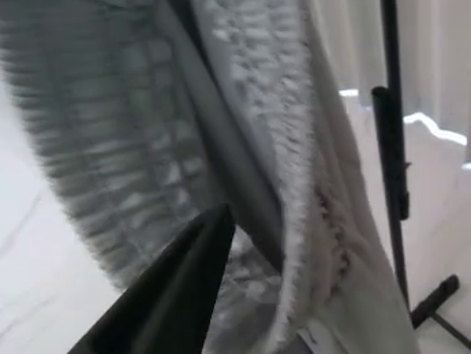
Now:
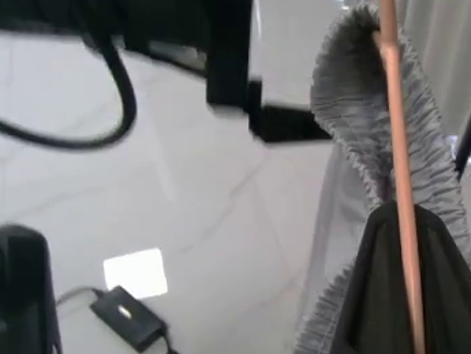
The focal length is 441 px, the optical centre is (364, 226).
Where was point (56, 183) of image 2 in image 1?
[1, 317]
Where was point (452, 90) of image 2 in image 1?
[363, 61]
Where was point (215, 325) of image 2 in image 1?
out of view
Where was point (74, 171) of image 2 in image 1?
[15, 297]
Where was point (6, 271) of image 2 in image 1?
out of view
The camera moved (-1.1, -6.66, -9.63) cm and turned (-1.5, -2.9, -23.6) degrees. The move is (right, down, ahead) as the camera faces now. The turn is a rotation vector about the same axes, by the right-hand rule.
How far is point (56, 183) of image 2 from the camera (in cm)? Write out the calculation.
Same point in image 1: (1, 317)
Lens distortion: too large to triangulate
Depth by eye ≈ 148.7 cm
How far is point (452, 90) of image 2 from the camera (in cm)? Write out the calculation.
Same point in image 1: (363, 61)
Lens distortion: small
With the camera's turn undone = (363, 61) rotated by (1.5, 2.9, 23.6) degrees = (454, 65)
Disparity in y = 65 - 90 = -25 px
Pixels from centre = 65 - 226 = -161 px
Depth = (focal length * move down - pixels from centre * move ahead) / disparity = (441 * (-6.66) - (-161) * (-9.63)) / (-25) = (-2937.06 - 1550.43) / (-25) = -4487.49 / (-25) = 179.5 cm
